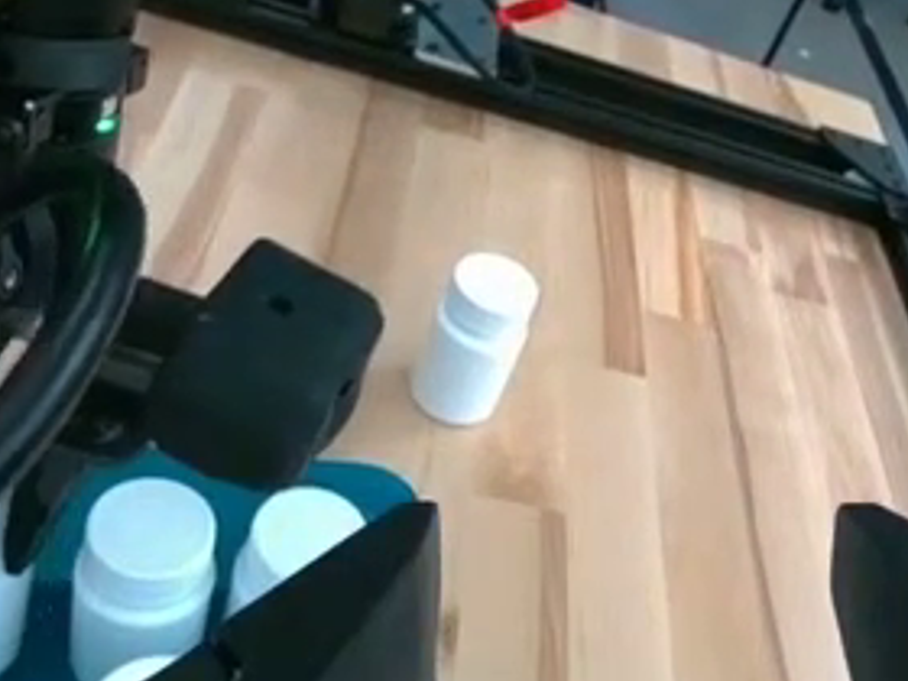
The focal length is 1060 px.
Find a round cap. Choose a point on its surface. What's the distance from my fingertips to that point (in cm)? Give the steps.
Where the fingertips would meet: pixel (663, 559), depth ~ 10.9 cm
Round cap: pixel (491, 293), depth ~ 43.2 cm
Ahead = object depth - fingertip depth = 43.2 - 10.9 = 32.3 cm
Right of the fingertips ~ -3.9 cm
Down from the fingertips ~ -5.4 cm
Distance = sqrt(ahead**2 + right**2 + down**2) = sqrt(32.3**2 + (-3.9)**2 + (-5.4)**2) = 33.0 cm
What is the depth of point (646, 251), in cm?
61.4
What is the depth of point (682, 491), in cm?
49.1
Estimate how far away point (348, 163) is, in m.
0.577
